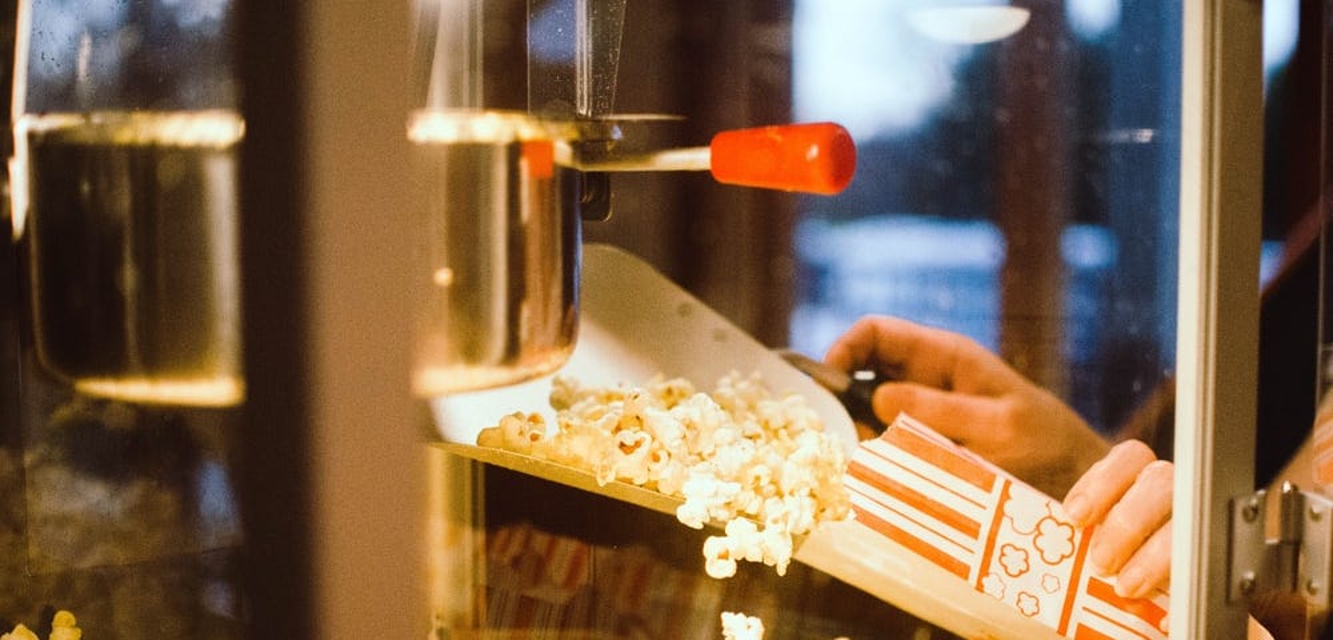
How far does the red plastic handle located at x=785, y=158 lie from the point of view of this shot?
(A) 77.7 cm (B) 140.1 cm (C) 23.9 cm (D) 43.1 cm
(A)

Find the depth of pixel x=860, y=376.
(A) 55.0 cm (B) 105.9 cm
(B)

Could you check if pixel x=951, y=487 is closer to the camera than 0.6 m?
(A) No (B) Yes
(A)

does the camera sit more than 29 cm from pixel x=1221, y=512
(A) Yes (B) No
(A)

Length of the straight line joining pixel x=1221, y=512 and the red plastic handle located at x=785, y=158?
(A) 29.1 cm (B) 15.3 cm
(A)

